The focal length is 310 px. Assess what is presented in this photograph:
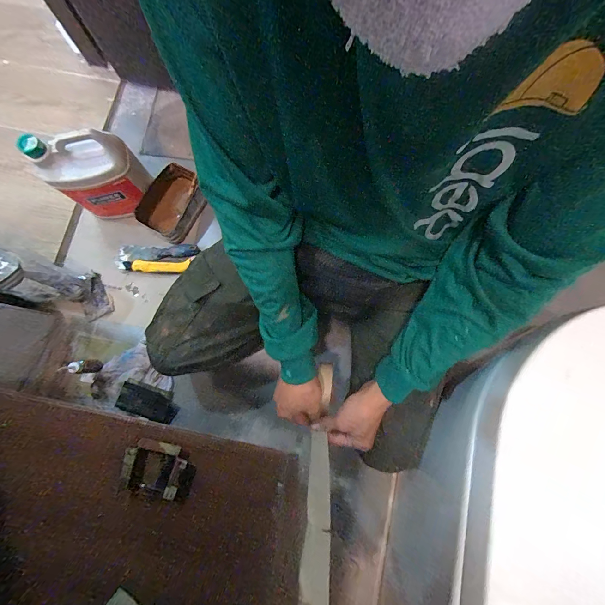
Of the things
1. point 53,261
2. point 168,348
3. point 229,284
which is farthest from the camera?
point 53,261

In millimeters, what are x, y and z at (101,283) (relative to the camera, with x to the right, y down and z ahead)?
(-531, -51, 820)

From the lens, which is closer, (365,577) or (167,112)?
(365,577)

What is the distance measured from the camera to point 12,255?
750mm

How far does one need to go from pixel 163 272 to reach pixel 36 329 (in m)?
0.317

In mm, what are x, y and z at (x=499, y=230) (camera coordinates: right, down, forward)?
(206, -75, 324)

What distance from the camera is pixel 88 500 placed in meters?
0.624

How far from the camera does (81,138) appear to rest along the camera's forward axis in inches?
25.24

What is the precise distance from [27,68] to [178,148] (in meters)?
0.793

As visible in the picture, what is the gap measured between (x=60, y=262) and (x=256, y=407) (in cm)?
64.1

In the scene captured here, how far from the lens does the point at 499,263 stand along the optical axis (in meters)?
0.334

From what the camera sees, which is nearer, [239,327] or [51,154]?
[239,327]

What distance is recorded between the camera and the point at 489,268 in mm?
343

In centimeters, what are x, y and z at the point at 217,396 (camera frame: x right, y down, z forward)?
(-21.1, 23.4, 77.0)

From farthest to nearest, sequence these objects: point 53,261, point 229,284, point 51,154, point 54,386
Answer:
point 53,261 > point 54,386 > point 51,154 > point 229,284

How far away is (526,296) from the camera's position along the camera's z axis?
316 mm

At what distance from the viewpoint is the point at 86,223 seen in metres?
0.848

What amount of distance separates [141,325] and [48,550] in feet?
1.493

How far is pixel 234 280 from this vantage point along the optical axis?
0.503 m

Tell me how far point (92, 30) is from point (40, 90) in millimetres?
568

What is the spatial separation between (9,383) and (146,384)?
0.918ft

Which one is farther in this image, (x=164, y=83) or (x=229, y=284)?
(x=164, y=83)

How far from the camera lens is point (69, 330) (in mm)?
792
